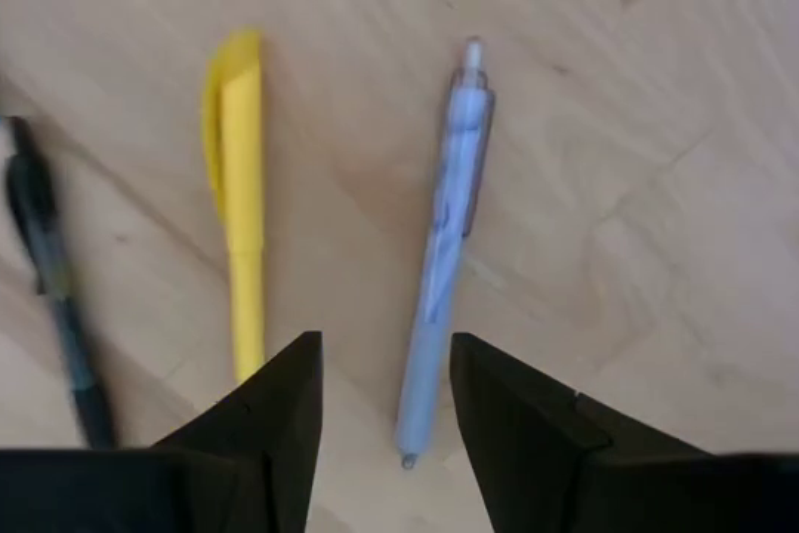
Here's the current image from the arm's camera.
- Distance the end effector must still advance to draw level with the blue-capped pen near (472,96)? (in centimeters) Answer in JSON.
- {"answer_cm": 5}
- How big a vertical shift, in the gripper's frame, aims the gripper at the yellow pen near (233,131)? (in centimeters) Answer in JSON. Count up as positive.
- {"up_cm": 4}
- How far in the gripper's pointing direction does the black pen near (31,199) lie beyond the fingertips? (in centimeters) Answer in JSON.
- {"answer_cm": 5}
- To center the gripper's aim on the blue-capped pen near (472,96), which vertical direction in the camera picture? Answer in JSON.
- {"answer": "up"}
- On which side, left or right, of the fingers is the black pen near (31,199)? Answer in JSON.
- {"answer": "left"}
